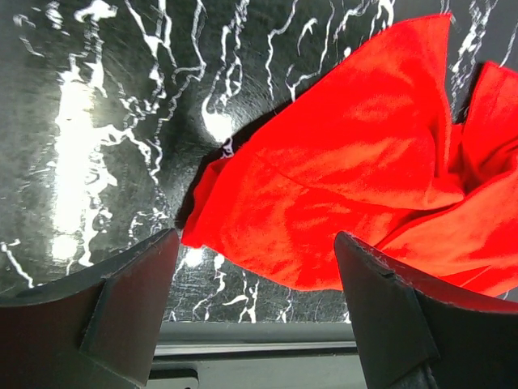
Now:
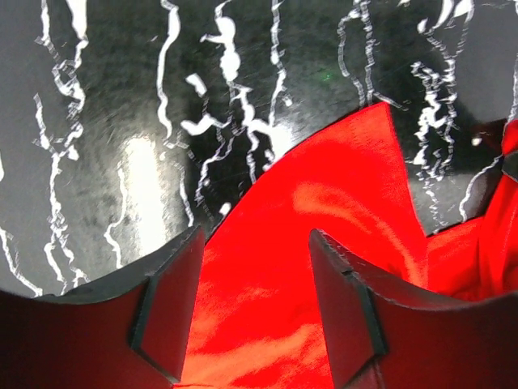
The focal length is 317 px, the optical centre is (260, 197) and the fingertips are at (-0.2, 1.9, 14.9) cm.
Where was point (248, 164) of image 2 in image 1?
[371, 26]
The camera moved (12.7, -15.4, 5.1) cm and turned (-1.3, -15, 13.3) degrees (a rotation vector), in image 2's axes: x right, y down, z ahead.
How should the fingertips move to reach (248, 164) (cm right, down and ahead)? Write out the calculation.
In image 1: (371, 26)
Lens distortion: small
Corrected for the turn = (371, 26) rotated by (1.3, 15, -13.3) degrees = (425, -39)
Shift in y = -39 - 164 = -203 px
Pixels from centre = -39 - 197 = -236 px
Depth = (focal length * move down - pixels from centre * move ahead) / shift = (317 * (-15.4) - (-236) * 5.1) / (-203) = (-4881.8 - (-1203.6)) / (-203) = -3678.2 / (-203) = 18.1 cm
Right of the camera = (x - centre x) * depth / focal length = (248 - 260) * 18.1 / 317 = -0.7 cm
Down from the camera = (y - centre y) * depth / focal length = (164 - 197) * 18.1 / 317 = -1.9 cm
From the fingertips = (right, down, depth) - fingertips = (-0.7, -1.9, 18.1) - (-0.2, 1.9, 14.9) = (-0.5, -3.8, 3.2) cm
Between the fingers? no
